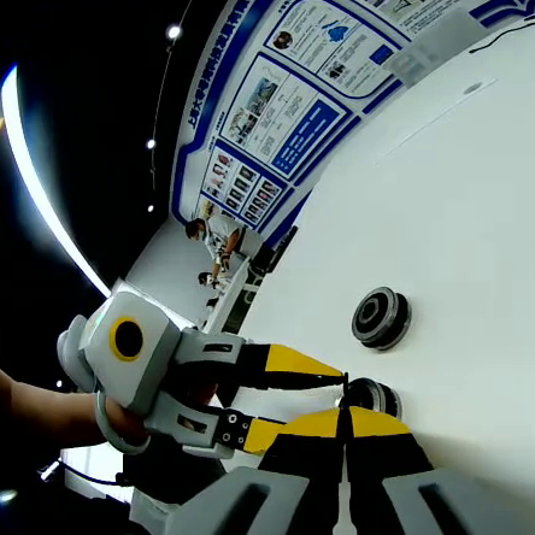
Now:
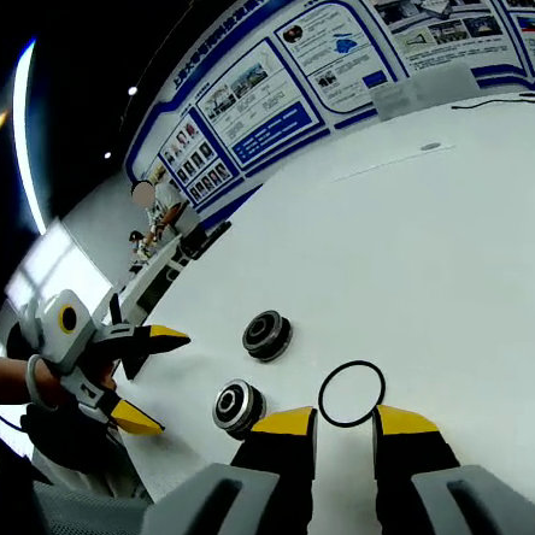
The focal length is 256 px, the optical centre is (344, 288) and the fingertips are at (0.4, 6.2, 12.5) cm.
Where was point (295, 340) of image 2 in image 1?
[417, 316]
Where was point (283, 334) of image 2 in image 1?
[402, 312]
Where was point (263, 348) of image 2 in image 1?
[381, 334]
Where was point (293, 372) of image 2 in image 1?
[422, 355]
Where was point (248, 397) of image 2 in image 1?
[379, 397]
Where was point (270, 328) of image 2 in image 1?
[385, 308]
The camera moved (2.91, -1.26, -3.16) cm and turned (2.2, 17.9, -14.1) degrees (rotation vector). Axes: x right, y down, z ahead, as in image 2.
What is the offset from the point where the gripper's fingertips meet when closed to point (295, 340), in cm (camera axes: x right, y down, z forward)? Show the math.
Match in image 1: (417, 316)
Lens distortion: too large to triangulate
Depth ≈ 20.2 cm
Right of the camera ≈ -4.0 cm
Down from the camera ≈ 4.2 cm
Offset = (right, down, depth) - fingertips = (-4.0, 4.2, 20.2) - (0.4, 6.2, 12.5) = (-4.4, -2.0, 7.7) cm
Between the fingers? no
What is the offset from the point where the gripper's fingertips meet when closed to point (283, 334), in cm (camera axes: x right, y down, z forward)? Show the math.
Match in image 1: (402, 312)
Lens distortion: too large to triangulate
Depth ≈ 19.8 cm
Right of the camera ≈ -4.9 cm
Down from the camera ≈ 3.7 cm
Offset = (right, down, depth) - fingertips = (-4.9, 3.7, 19.8) - (0.4, 6.2, 12.5) = (-5.3, -2.5, 7.3) cm
Between the fingers? no
